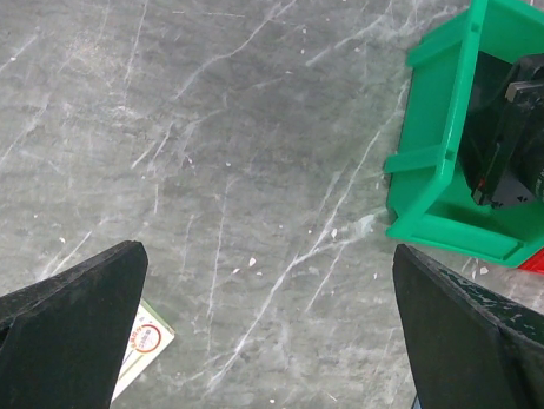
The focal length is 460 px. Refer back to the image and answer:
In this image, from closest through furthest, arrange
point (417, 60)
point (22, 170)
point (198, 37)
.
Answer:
1. point (22, 170)
2. point (198, 37)
3. point (417, 60)

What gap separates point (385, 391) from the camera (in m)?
0.362

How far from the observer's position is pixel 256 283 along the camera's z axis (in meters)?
0.335

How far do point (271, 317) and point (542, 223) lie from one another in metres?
0.214

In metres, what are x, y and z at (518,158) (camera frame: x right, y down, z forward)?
(0.149, -0.028, 0.273)

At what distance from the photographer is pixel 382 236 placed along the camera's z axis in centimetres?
36.5

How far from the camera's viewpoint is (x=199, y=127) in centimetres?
32.6

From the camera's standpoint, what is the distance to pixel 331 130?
1.164ft

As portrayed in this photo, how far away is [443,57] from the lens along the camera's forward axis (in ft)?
1.080

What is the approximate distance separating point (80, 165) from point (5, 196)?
0.158 feet

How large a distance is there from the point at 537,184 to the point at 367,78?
15.6cm

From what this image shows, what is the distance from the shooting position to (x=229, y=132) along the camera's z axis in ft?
1.089

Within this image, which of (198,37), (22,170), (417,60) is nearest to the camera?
(22,170)

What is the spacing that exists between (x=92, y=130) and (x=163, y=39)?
3.13 inches

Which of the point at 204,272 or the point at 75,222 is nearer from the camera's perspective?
the point at 75,222

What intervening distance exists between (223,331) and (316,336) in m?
0.071

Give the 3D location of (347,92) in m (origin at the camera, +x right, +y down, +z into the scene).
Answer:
(0.060, -0.088, 0.360)

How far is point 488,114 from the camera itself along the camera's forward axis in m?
0.315

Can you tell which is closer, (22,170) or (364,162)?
(22,170)

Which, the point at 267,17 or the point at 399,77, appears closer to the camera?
the point at 267,17

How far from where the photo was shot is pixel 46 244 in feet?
0.975

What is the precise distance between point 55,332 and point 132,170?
22.4 centimetres

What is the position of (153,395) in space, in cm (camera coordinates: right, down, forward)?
(-7.9, 12.8, 31.3)
